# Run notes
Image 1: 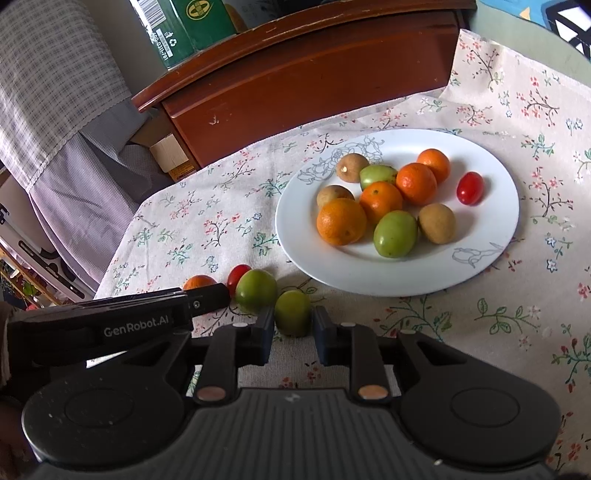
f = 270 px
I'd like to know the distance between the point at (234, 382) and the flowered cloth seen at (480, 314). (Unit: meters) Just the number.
0.141
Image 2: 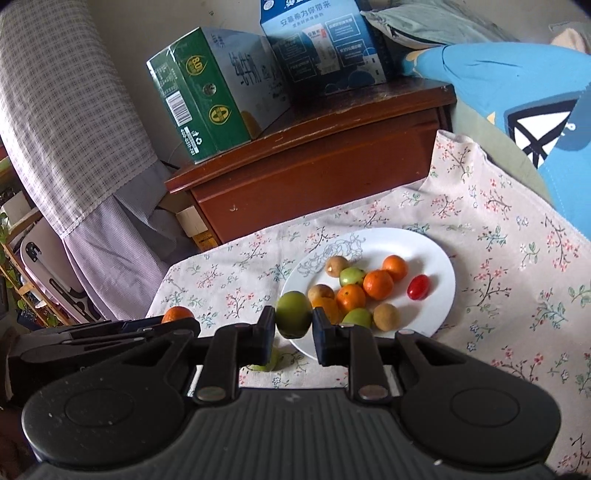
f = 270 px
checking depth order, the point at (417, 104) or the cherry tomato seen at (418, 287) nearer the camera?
cherry tomato seen at (418, 287)
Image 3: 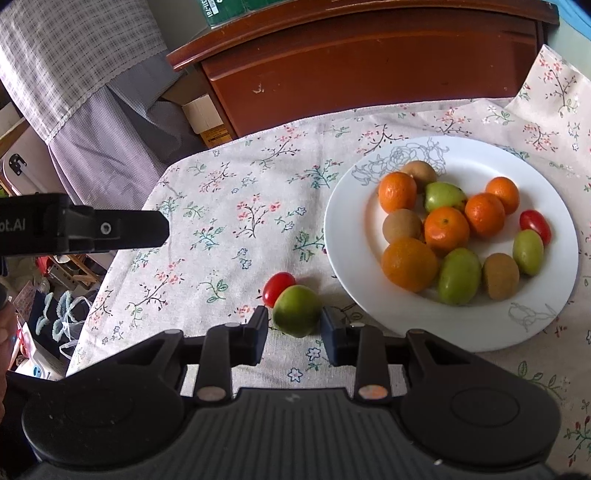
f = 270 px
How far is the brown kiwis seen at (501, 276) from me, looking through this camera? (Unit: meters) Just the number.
0.124
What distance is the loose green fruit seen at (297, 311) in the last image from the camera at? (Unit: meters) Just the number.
0.140
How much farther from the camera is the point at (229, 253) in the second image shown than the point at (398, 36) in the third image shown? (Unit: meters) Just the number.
0.276
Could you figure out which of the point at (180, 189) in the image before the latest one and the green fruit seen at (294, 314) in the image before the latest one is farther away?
point at (180, 189) in the image before the latest one
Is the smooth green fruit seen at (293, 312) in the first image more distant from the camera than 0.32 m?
Nope.
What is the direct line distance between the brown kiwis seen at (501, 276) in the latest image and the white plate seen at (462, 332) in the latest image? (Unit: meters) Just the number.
0.040
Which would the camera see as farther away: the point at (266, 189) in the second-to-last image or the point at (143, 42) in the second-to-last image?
point at (143, 42) in the second-to-last image
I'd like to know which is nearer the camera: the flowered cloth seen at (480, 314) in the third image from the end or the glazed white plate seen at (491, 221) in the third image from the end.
flowered cloth
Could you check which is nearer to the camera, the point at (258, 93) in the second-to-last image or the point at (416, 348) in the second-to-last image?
point at (416, 348) in the second-to-last image
